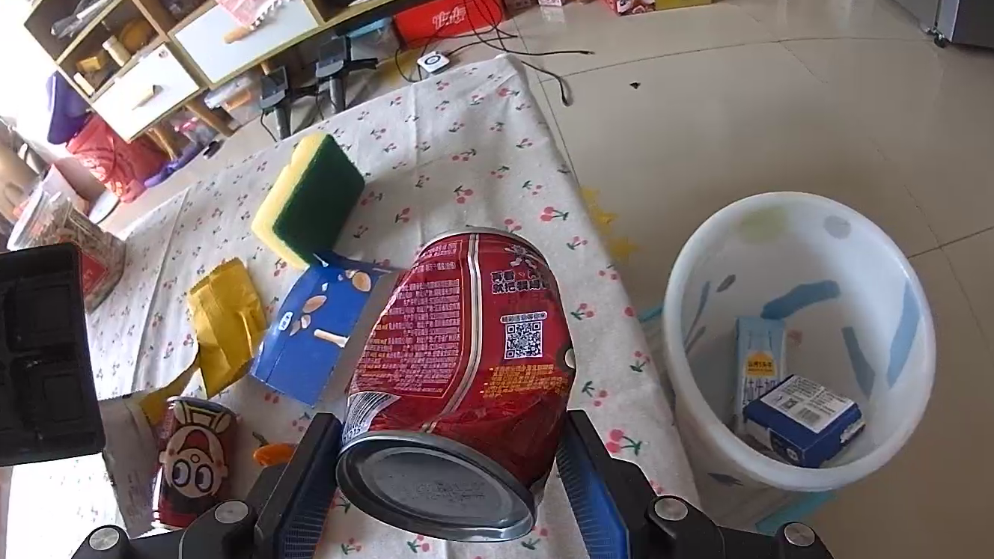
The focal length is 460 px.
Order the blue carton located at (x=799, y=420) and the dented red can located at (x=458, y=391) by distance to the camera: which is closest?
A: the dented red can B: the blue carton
A

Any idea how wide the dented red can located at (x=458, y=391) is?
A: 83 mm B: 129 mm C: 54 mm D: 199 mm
C

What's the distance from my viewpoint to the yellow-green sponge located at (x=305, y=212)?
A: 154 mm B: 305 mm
B

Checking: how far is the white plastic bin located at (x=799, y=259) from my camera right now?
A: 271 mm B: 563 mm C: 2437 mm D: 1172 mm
A

